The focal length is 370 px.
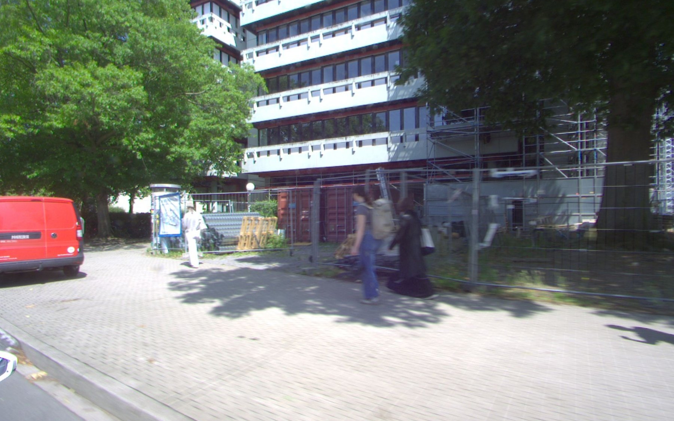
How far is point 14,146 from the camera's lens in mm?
20238

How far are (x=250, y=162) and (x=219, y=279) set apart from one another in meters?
28.3

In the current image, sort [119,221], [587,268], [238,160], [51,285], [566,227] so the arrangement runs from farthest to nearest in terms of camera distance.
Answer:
1. [238,160]
2. [119,221]
3. [566,227]
4. [587,268]
5. [51,285]

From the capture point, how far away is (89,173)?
59.8 feet

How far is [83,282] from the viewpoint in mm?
7809

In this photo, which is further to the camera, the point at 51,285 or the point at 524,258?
the point at 524,258

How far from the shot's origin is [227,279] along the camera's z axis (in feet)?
25.5

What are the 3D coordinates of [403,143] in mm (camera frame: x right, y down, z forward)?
(5035, -4855, 27655)

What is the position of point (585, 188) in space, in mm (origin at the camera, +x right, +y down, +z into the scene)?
(13803, -1164, 20247)

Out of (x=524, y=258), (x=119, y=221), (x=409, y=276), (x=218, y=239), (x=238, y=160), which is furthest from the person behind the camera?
(x=238, y=160)

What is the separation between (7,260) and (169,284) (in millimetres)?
2976

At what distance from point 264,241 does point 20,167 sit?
1349 centimetres

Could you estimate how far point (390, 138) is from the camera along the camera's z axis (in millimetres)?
28208

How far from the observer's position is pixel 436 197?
23.8m

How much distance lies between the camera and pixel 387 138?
28.4 meters

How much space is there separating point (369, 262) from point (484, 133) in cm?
2239

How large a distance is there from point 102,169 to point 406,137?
19681 millimetres

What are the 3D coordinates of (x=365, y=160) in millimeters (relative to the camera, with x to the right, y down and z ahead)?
(2241, -3807, 29276)

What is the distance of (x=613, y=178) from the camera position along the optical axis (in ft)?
37.0

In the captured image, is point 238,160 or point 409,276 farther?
point 238,160

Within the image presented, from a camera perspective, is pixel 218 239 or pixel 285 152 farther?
pixel 285 152

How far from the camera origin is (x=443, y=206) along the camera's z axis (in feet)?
77.1

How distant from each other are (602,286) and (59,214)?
1098 cm
